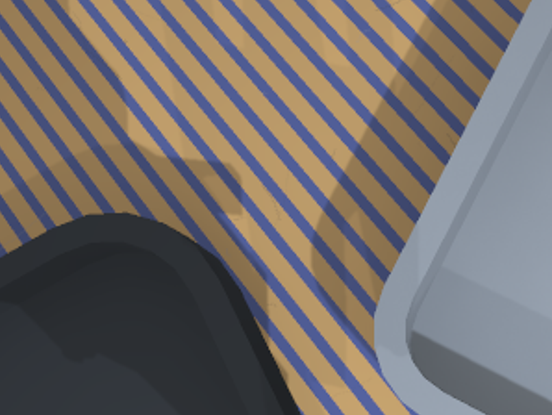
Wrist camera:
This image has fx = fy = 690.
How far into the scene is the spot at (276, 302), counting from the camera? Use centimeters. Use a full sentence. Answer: In this image, the depth of the spot at (276, 302) is roughly 19.4 centimeters.
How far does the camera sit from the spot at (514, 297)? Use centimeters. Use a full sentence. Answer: The distance from the camera to the spot at (514, 297) is 17.6 centimeters.
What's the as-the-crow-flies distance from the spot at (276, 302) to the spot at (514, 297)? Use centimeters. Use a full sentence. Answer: The distance separating the spot at (276, 302) and the spot at (514, 297) is roughly 6.5 centimeters.
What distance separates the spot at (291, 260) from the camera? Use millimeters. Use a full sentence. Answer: The depth of the spot at (291, 260) is 196 millimeters.
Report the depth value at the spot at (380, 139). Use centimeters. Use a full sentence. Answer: The camera is separated from the spot at (380, 139) by 19.9 centimeters.
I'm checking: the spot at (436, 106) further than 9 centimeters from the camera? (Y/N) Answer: Y
